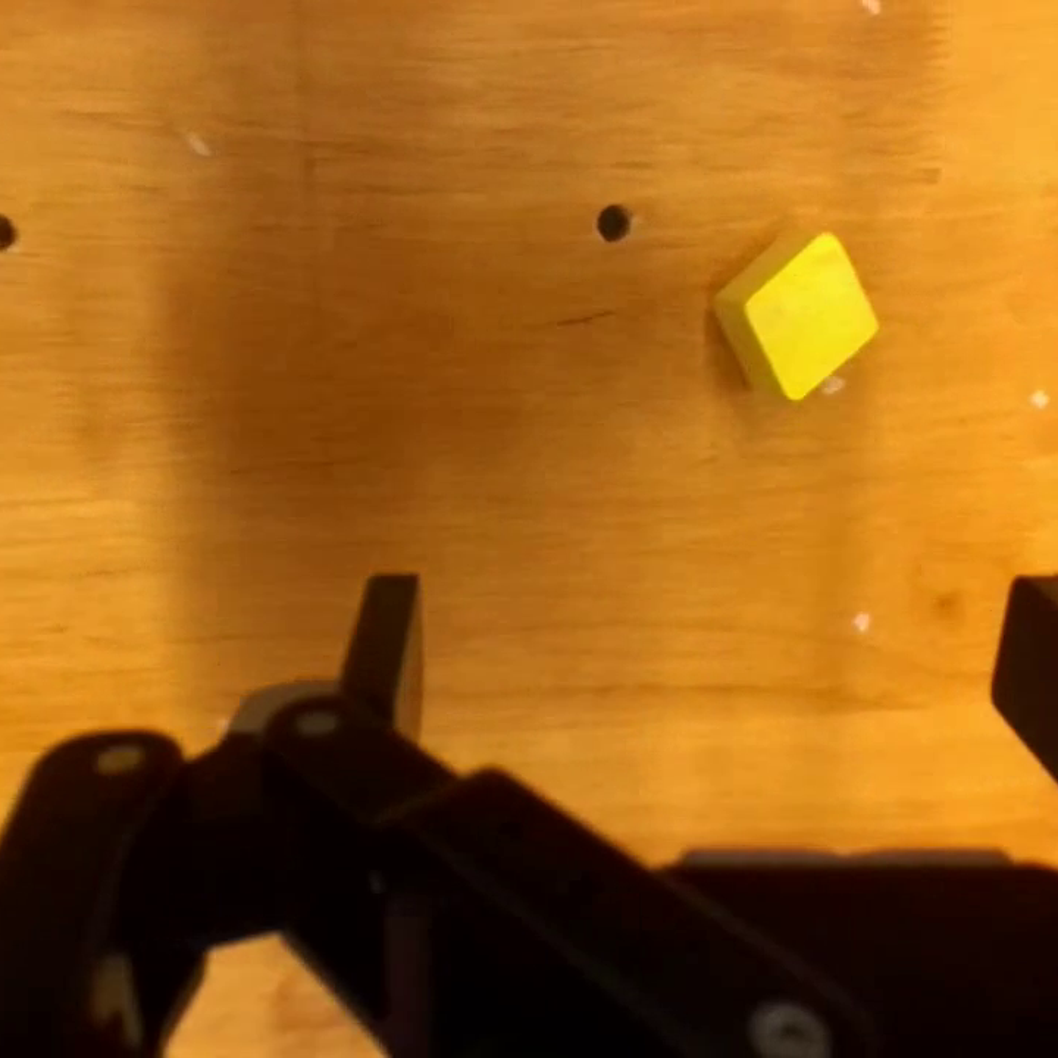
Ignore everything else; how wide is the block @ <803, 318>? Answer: Approximately 3.7 centimetres.
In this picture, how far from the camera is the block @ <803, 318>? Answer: Approximately 27.0 centimetres.
